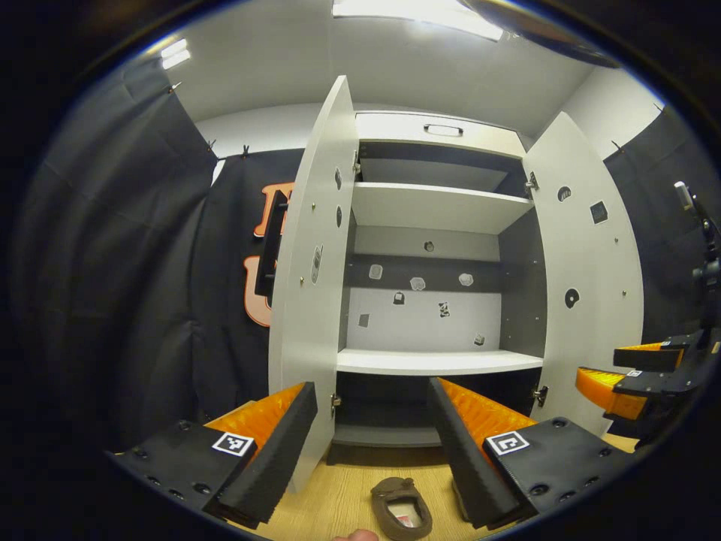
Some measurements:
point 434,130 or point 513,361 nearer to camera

point 513,361

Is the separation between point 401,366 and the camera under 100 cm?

yes

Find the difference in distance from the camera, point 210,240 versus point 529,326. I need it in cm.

41.5

